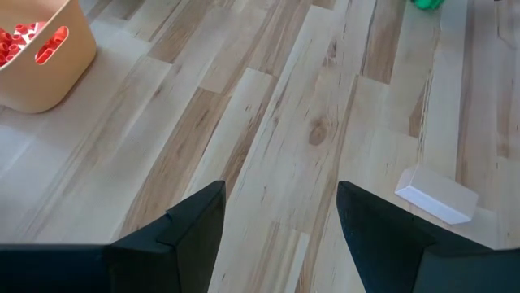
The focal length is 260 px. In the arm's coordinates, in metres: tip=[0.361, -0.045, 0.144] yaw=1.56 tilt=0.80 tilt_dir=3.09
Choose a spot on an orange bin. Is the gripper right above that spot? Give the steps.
Orange bin: pixel (36, 84)
Where the gripper would land: (267, 240)
Gap right in the image ≈ -0.232 m
Gap up in the image ≈ 0.142 m
Image right, in the arm's axes = (cos(yaw), sin(yaw)) = (cos(1.56), sin(1.56)) = (0.011, 1.000)
Image up, in the arm's axes = (-sin(yaw), cos(yaw)) = (-1.000, 0.011)
Move = gap right × image right + gap up × image up = -0.232 × (0.011, 1.000) + 0.142 × (-1.000, 0.011) = (-0.145, -0.230) m
New position = tip + move = (0.361, -0.045) + (-0.145, -0.230) = (0.216, -0.275) m
Length of the move = √((-0.145)² + (-0.230)²) = 0.272 m
Lined up (within 0.02 m)? 0.272 ≥ 0.02, so no
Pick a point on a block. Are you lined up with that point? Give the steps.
Block: pixel (432, 191)
Where the gripper would land: (267, 240)
Gap right in the image ≈ 0.155 m
Gap up in the image ≈ 0.040 m
Image right, in the arm's axes = (cos(yaw), sin(yaw)) = (cos(1.56), sin(1.56)) = (0.011, 1.000)
Image up, in the arm's axes = (-sin(yaw), cos(yaw)) = (-1.000, 0.011)
Move = gap right × image right + gap up × image up = 0.155 × (0.011, 1.000) + 0.040 × (-1.000, 0.011) = (-0.038, 0.155) m
New position = tip + move = (0.361, -0.045) + (-0.038, 0.155) = (0.323, 0.110) m
Length of the move = √((-0.038)² + 0.155²) = 0.160 m
Lined up (within 0.02 m)? 0.160 ≥ 0.02, so no
